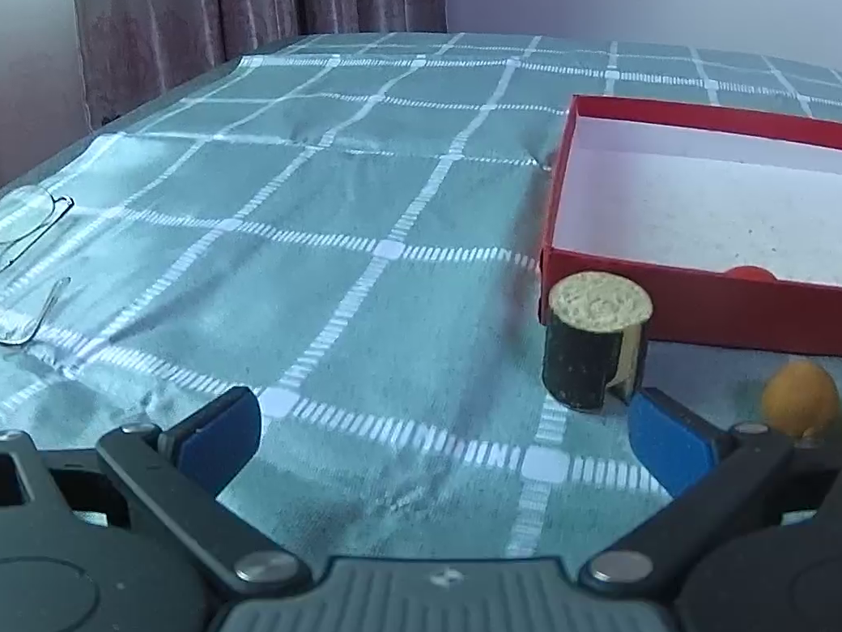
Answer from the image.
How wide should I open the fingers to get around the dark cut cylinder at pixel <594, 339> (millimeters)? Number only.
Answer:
32
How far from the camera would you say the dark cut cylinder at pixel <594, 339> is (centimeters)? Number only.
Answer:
17.5
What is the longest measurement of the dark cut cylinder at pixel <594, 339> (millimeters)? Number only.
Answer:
46
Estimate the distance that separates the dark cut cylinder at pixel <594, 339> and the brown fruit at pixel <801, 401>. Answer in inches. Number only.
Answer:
2.8
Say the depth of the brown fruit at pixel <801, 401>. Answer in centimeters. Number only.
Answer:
16.0
